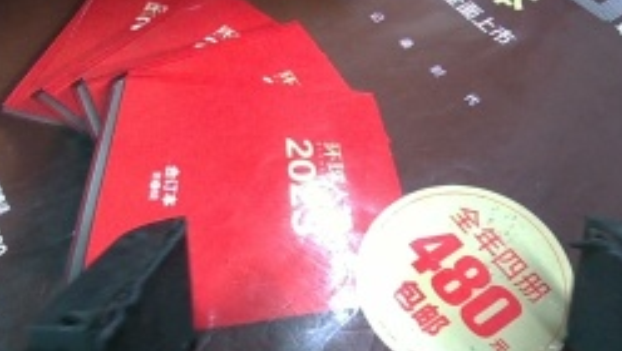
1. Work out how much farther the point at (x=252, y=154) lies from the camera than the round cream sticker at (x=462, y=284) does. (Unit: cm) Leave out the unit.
2
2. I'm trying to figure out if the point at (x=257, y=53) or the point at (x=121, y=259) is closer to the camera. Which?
point at (x=121, y=259)
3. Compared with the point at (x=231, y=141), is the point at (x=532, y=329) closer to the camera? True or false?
true
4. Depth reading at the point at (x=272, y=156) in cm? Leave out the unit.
13
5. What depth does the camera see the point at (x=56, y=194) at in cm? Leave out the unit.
12
